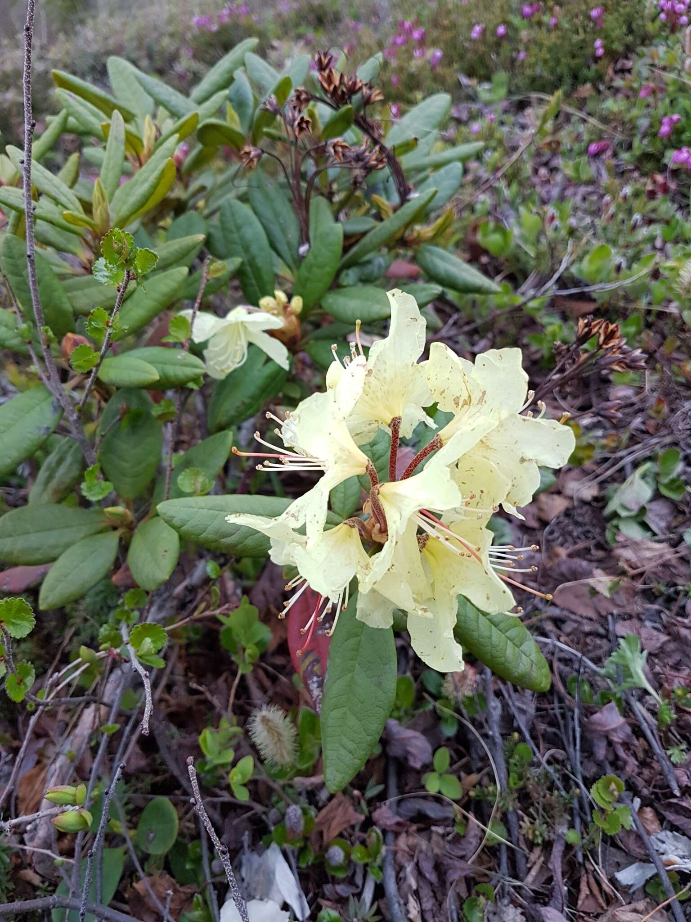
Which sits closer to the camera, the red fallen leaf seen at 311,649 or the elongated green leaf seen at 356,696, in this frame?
Should be the elongated green leaf.

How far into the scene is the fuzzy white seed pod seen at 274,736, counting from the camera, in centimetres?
27.9 centimetres.

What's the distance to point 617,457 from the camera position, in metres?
0.383 metres or so.

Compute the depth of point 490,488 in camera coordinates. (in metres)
Somewhere near 0.200 metres.

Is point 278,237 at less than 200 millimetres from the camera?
no

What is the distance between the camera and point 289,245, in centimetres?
About 35.9 centimetres from the camera.

